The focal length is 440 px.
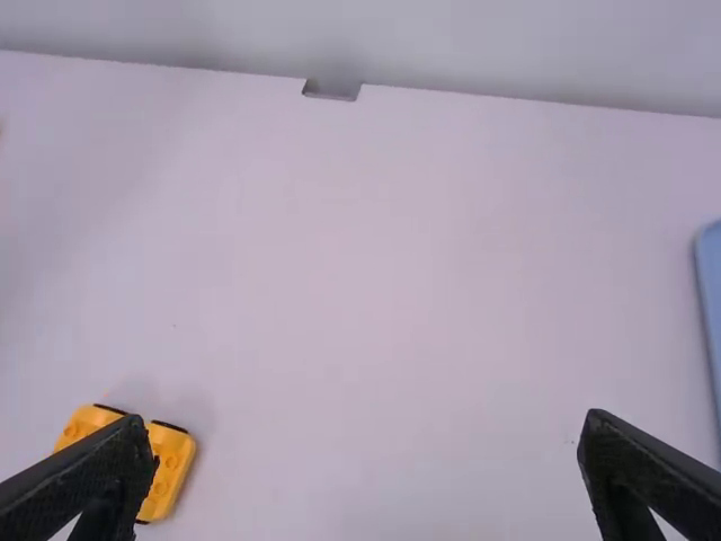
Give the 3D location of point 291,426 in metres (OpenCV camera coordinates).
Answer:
(-0.051, 0.108, 0.316)

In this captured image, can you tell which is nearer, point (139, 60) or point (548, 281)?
point (548, 281)

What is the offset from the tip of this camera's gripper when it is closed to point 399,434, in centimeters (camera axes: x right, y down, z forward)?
(2.5, 7.6, 21.4)

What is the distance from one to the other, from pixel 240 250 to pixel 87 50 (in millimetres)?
421

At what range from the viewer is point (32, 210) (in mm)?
436

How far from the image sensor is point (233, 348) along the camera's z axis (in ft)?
1.143

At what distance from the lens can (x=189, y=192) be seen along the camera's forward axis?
0.435 m

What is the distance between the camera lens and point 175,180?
443 millimetres

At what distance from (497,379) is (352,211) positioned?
0.636 feet

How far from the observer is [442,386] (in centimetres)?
32.4

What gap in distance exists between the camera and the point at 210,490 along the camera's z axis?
0.977 feet

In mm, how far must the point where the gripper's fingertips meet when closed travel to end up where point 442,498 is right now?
228

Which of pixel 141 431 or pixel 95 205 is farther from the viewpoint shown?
pixel 95 205

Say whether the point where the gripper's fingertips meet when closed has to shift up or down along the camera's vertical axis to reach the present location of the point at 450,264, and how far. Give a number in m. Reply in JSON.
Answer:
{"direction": "up", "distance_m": 0.045}

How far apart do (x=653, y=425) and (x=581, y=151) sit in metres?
0.259

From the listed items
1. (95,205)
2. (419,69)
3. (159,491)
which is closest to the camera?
(159,491)

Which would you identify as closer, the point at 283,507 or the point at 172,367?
the point at 283,507

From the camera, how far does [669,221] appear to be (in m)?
0.383

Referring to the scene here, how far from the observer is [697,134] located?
432 mm

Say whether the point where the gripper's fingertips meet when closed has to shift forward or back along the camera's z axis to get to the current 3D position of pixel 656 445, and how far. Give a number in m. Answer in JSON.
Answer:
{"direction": "back", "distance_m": 0.021}

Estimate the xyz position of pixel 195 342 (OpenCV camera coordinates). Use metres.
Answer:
(-0.134, 0.053, 0.354)

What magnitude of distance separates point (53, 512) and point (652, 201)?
46.2 cm

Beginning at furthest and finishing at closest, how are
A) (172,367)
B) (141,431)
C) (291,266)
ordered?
(291,266), (172,367), (141,431)

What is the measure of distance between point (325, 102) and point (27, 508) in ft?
1.586

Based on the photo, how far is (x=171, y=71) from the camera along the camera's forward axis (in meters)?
0.536

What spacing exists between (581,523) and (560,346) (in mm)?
118

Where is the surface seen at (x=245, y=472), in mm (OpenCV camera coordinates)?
(-80, 136, 302)
